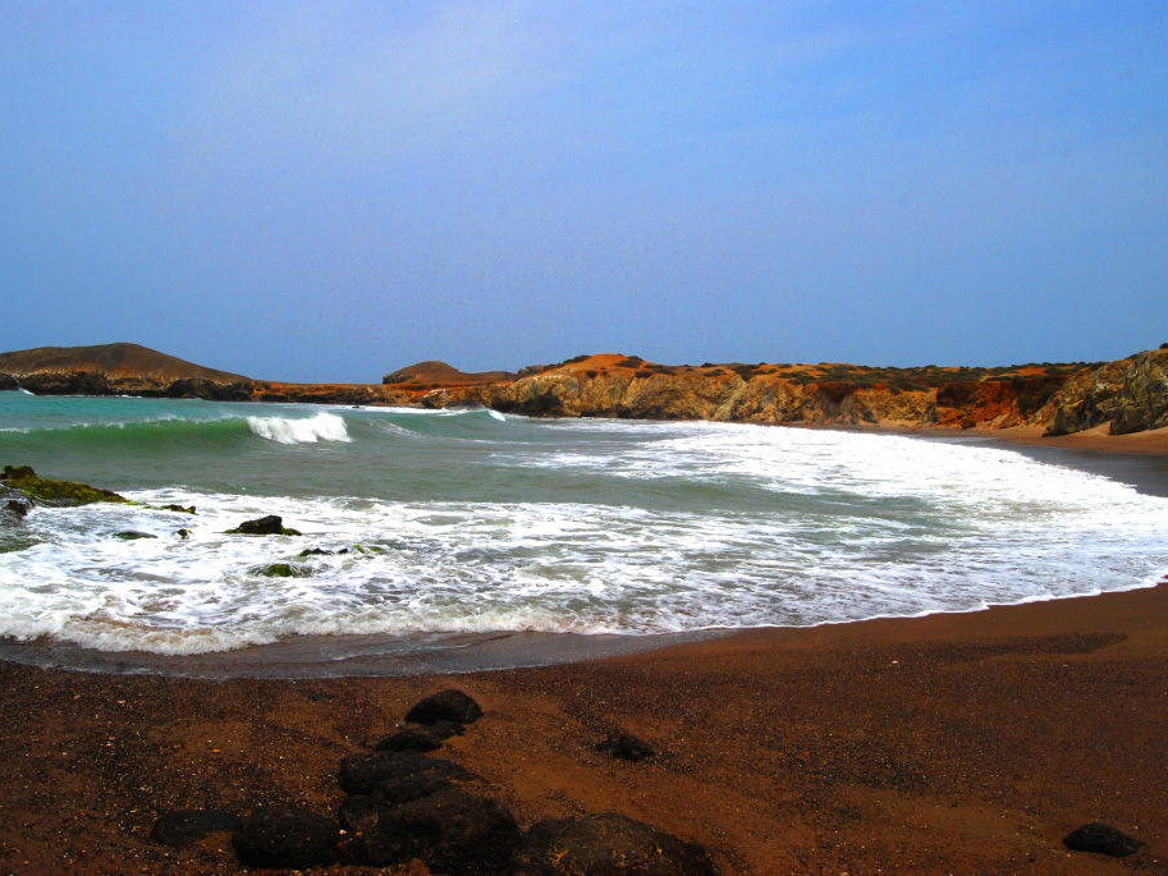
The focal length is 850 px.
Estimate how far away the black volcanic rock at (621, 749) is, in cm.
371.4
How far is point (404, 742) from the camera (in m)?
3.660
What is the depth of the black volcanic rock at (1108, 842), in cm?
294.1
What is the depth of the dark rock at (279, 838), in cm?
274.8
